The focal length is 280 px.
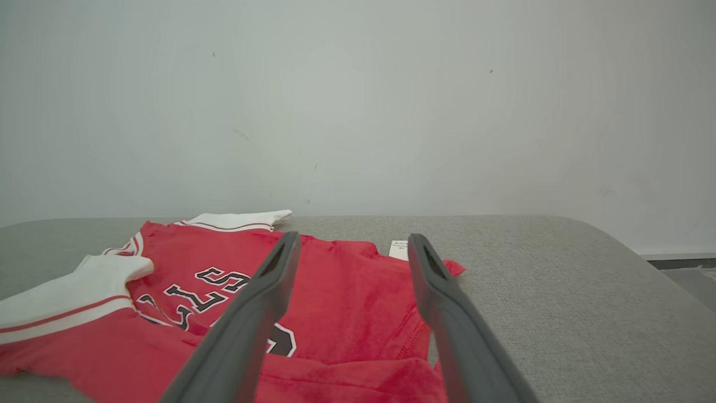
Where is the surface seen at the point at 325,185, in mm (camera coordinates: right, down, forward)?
(-73, -40, 678)

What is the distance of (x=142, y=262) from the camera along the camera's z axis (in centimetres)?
27.2

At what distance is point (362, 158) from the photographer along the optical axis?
63.9 cm

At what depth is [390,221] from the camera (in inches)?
16.05

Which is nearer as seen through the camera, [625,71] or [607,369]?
[607,369]

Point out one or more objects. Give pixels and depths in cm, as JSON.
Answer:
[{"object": "garment", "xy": [168, 247], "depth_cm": 33.0}]

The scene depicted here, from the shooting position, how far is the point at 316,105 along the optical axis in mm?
585

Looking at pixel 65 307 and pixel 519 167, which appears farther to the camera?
pixel 519 167

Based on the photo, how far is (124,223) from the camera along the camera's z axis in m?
0.437

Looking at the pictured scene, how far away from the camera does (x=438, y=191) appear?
0.675 m

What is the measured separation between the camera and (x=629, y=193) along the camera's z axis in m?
0.656

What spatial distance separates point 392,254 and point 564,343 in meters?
0.172

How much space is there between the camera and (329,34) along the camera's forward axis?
52.0 cm

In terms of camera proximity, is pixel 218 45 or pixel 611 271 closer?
pixel 611 271

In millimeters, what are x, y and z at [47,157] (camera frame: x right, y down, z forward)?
(-781, -115, 667)

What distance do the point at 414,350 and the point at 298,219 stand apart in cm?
27.0

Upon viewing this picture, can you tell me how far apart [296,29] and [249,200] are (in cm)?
40.5

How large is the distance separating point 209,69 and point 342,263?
51.3 centimetres
